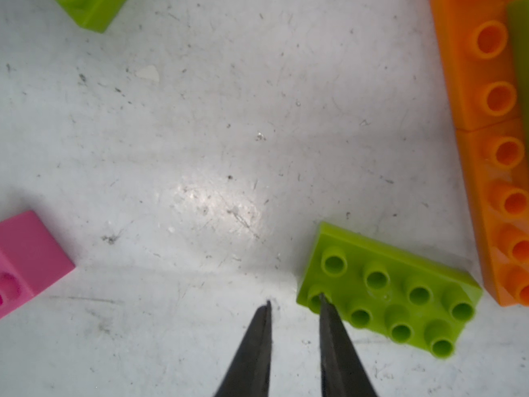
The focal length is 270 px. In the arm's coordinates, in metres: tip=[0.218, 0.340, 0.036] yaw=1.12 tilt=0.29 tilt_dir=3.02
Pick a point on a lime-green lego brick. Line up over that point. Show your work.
Lime-green lego brick: pixel (399, 295)
Going straight down, the gripper lands at: (303, 299)
Error right in the picture ≈ 0.036 m
Error up in the picture ≈ 0.004 m
Picture right, in the arm's axes = (cos(yaw), sin(yaw)) = (cos(1.12), sin(1.12)) = (0.436, 0.900)
Picture up, in the arm's axes = (-sin(yaw), cos(yaw)) = (-0.900, 0.436)
Move = error right × picture right + error up × picture up = 0.036 × (0.436, 0.900) + 0.004 × (-0.900, 0.436) = (0.012, 0.034) m
New position = tip + move = (0.218, 0.340) + (0.012, 0.034) = (0.230, 0.374) m
Length of the move = √(0.012² + 0.034²) = 0.036 m
Lined up before moving (within 0.02 m)? 0.036 ≥ 0.02, so no
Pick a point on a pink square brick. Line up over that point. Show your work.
Pink square brick: pixel (12, 259)
Going straight down, the gripper lands at: (303, 299)
Error right in the picture ≈ -0.115 m
Error up in the picture ≈ 0.012 m
Picture right, in the arm's axes = (cos(yaw), sin(yaw)) = (cos(1.12), sin(1.12)) = (0.436, 0.900)
Picture up, in the arm's axes = (-sin(yaw), cos(yaw)) = (-0.900, 0.436)
Move = error right × picture right + error up × picture up = -0.115 × (0.436, 0.900) + 0.012 × (-0.900, 0.436) = (-0.061, -0.098) m
New position = tip + move = (0.218, 0.340) + (-0.061, -0.098) = (0.157, 0.242) m
Length of the move = √((-0.061)² + (-0.098)²) = 0.115 m
Lined up before moving (within 0.02 m)? 0.115 ≥ 0.02, so no
